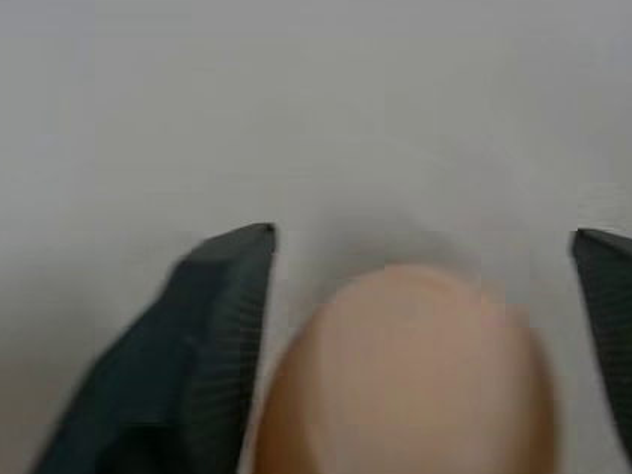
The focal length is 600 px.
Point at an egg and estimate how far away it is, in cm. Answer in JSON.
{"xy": [406, 441], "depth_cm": 6.8}
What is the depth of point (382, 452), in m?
0.068
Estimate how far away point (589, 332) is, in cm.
9.4
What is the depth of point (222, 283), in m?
0.070
